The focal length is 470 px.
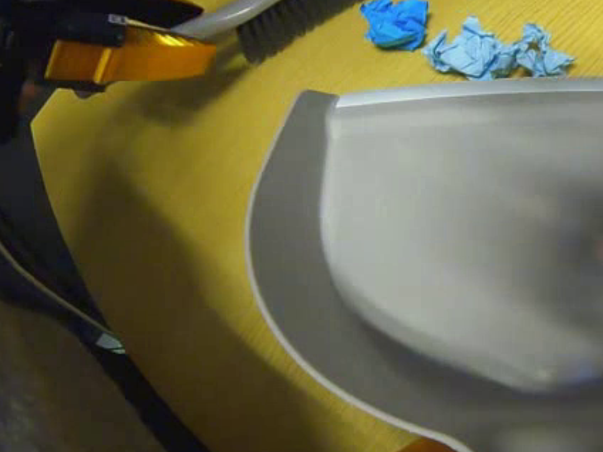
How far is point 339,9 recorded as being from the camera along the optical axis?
0.350m

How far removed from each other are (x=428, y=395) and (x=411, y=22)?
10.53 inches

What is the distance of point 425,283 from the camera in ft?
0.545

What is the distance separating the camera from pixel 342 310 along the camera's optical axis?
0.170 meters

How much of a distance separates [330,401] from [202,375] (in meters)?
0.094

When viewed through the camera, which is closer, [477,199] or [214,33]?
[477,199]

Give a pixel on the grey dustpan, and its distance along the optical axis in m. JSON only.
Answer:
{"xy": [542, 236], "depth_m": 0.149}

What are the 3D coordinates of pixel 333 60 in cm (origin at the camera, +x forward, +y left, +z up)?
(32.5, -1.4, 13.8)

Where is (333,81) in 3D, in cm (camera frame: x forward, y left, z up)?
(31.4, -1.6, 11.4)

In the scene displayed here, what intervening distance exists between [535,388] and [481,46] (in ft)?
0.734

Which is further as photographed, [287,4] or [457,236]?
[287,4]

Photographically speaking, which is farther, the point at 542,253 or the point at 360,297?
the point at 360,297

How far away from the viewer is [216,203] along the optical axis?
317 millimetres

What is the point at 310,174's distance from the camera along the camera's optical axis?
19.4 centimetres

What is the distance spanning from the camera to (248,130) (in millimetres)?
334

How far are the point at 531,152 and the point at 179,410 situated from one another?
0.885 feet

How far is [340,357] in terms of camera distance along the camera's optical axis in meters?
0.145

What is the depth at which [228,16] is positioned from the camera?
1.053 ft
